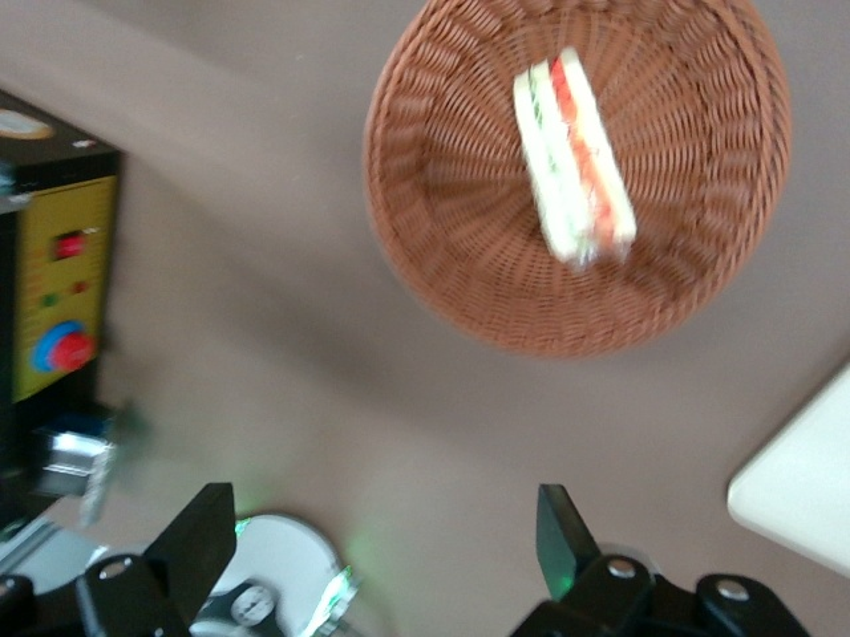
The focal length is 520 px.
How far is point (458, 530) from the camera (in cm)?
60.9
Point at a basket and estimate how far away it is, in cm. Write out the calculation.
Pixel: (685, 73)
Opposite edges: (365, 178), (784, 178)
Size in pixels = 784 - 365 = 419 px
True size ≈ 29.1 cm
Depth = focal length * true size / size in pixels = 520 * 29.1 / 419 = 36.1 cm
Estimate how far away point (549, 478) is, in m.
0.55
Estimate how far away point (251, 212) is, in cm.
49.4
